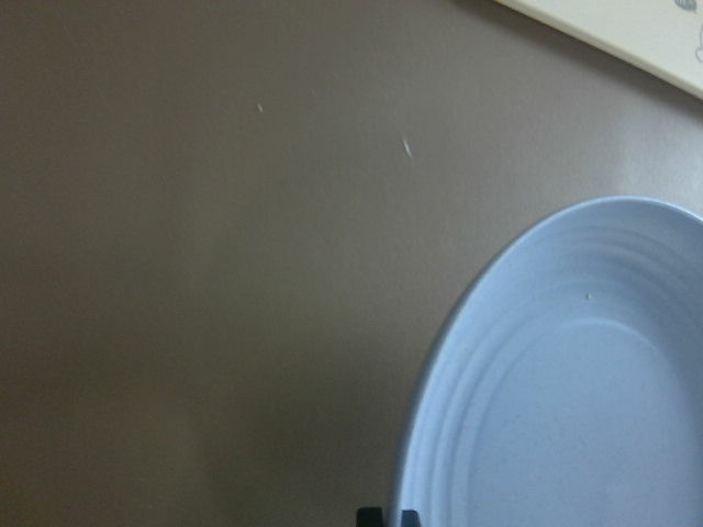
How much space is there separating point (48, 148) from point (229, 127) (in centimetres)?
6.9

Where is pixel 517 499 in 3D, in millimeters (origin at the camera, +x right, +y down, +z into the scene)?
(61, 85, 187)

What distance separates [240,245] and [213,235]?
11 mm

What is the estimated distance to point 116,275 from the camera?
19.7 cm

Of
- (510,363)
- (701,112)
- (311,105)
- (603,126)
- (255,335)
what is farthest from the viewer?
(701,112)

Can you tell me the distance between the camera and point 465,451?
0.180 metres

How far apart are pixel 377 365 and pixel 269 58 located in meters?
0.145

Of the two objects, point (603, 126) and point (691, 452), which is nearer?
point (691, 452)

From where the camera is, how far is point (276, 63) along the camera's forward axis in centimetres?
22.9

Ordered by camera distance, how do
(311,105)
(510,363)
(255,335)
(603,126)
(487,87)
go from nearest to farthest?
(510,363), (255,335), (311,105), (487,87), (603,126)

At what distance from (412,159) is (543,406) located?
0.406 feet

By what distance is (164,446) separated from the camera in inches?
7.64

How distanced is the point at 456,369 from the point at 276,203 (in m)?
0.103

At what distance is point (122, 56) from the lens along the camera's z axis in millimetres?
208

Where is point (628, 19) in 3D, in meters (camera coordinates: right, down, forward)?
(0.163, -0.146, 0.300)

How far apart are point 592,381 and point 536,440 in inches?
1.35

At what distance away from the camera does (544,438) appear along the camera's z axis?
0.631 feet

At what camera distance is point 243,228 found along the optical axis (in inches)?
8.45

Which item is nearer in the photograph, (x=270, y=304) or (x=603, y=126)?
(x=270, y=304)

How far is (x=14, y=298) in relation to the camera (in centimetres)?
18.4

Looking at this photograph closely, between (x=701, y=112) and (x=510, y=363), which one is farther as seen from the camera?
(x=701, y=112)

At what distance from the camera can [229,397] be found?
20.4 centimetres

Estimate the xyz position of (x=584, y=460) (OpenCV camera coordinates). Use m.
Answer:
(0.090, 0.075, 0.198)
